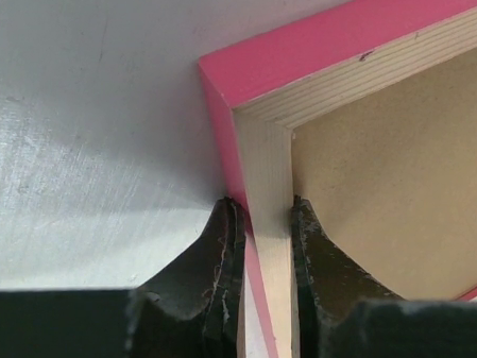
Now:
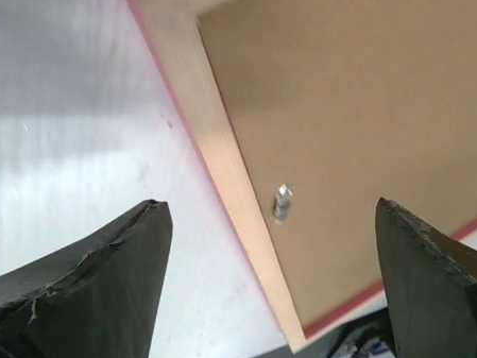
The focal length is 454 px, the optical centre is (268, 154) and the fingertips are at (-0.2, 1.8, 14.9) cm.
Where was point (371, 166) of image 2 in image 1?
[406, 246]
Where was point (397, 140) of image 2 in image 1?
[440, 220]
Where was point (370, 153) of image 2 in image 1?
[412, 233]
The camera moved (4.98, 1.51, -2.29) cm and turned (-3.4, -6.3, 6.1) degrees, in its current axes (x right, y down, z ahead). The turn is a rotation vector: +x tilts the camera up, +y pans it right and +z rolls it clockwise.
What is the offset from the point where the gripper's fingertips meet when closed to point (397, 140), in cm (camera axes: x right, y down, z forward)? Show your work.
In image 1: (440, 220)
Lens distortion: small
Corrected for the turn = (440, 220) rotated by (3.4, 6.3, -6.1) degrees = (504, 173)
Parallax in x = 504 - 397 = 107 px
Pixels from centre = 504 - 268 = 236 px
Depth = (focal length * move right - pixels from centre * move ahead) / parallax = (454 * 4.98 - 236 * (-2.29)) / 107 = (2260.92 - (-540.44)) / 107 = 2801.36 / 107 = 26.2 cm
Right of the camera = (x - centre x) * depth / focal length = (397 - 268) * 26.2 / 454 = 7.4 cm
Down from the camera = (y - centre y) * depth / focal length = (140 - 154) * 26.2 / 454 = -0.8 cm
Offset = (right, down, depth) - fingertips = (7.4, -0.8, 26.2) - (-0.2, 1.8, 14.9) = (7.6, -2.6, 11.3) cm
Between the fingers? no
